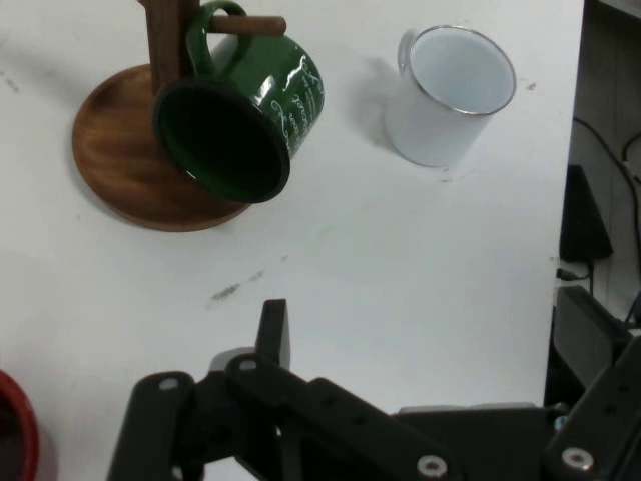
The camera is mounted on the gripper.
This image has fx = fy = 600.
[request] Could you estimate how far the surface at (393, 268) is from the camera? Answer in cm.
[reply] 45.4
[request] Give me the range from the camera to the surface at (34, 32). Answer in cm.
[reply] 46.9
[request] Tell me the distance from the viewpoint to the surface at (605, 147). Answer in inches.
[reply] 54.3
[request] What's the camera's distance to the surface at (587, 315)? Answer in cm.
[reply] 15.8
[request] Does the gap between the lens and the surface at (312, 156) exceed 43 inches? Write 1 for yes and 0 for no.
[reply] 0
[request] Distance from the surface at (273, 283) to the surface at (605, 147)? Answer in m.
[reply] 1.191
